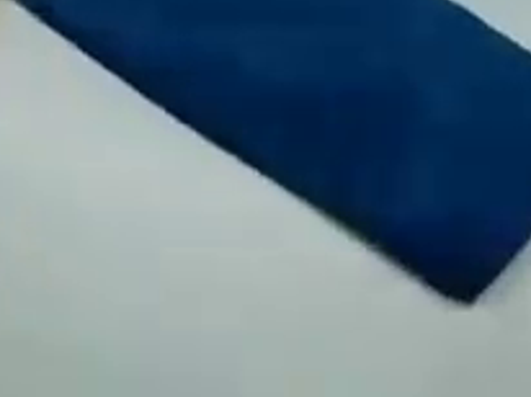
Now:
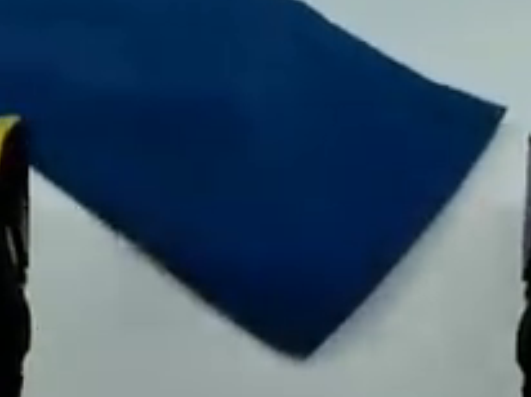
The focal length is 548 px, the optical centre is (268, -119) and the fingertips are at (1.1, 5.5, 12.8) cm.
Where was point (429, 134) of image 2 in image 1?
out of view
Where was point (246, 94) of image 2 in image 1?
[403, 78]
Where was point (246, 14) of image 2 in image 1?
[394, 7]
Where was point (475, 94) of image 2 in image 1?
out of view
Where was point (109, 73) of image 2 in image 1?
[277, 59]
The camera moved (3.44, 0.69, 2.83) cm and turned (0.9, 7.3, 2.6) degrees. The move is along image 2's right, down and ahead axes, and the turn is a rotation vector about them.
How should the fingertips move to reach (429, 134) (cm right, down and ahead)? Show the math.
In image 1: out of view, so can't triangulate
Depth by eye: about 13.6 cm
Right of the camera: about 4.5 cm
Down from the camera: about 7.0 cm
From the fingertips = (right, down, depth) - fingertips = (4.5, 7.0, 13.6) - (1.1, 5.5, 12.8) = (3.4, 1.5, 0.8) cm
Between the fingers? maybe
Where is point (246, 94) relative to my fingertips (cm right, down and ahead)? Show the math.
In image 1: (403, 78)
Lens distortion: too large to triangulate
Depth by eye: about 15.4 cm
Right of the camera: about -0.7 cm
Down from the camera: about 6.3 cm
From the fingertips = (right, down, depth) - fingertips = (-0.7, 6.3, 15.4) - (1.1, 5.5, 12.8) = (-1.8, 0.8, 2.6) cm
Between the fingers? no
